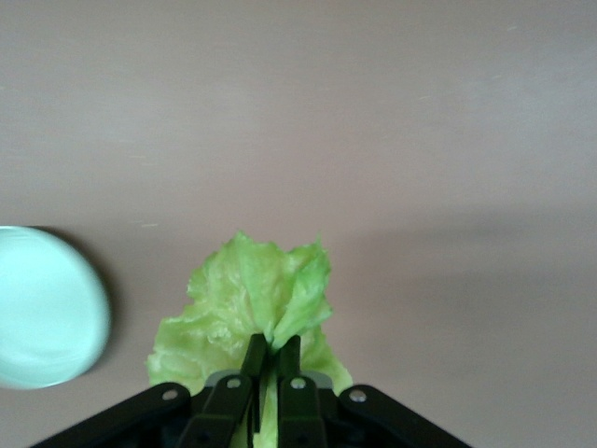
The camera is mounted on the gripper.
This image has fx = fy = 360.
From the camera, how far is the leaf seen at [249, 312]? about 6.6 inches
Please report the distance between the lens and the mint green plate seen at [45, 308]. about 17.2 inches
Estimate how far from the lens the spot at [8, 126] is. about 15.8 inches
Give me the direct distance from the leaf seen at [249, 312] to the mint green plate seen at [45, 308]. about 15.7 inches
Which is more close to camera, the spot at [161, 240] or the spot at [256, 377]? the spot at [256, 377]
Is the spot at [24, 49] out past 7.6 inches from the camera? yes
